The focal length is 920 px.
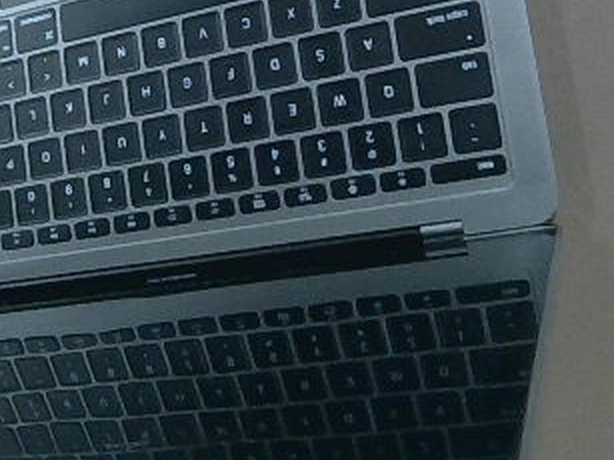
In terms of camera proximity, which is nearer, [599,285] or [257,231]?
[599,285]

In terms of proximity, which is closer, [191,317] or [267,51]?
[191,317]

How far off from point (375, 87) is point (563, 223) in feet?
0.267

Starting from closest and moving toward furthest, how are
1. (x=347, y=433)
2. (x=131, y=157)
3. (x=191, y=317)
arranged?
1. (x=347, y=433)
2. (x=191, y=317)
3. (x=131, y=157)

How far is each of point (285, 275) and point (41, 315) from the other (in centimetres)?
9.9

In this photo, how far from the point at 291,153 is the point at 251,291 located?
5.6cm

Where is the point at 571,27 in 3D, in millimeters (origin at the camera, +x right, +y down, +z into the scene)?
(92, -71, 324)

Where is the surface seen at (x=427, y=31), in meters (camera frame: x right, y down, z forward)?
(0.043, -0.072, 0.332)

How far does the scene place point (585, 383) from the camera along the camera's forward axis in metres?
0.328

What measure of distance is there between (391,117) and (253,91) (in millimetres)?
56

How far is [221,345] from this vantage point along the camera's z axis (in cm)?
26.9

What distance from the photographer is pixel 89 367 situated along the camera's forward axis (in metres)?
0.275

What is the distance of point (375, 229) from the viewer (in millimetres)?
341

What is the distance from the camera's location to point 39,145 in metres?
0.388

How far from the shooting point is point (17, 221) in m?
0.395

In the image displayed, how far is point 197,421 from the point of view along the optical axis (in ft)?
0.707

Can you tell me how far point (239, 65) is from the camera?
35.6cm

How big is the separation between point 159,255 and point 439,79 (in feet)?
0.430

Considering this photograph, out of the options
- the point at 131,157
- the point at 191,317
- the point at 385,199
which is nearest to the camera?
the point at 191,317

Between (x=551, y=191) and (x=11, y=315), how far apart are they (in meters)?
0.213

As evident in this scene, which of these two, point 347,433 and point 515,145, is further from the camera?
point 515,145

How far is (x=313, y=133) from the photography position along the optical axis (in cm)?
34.8

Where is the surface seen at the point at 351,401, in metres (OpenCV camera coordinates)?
(0.010, 0.037, 0.211)
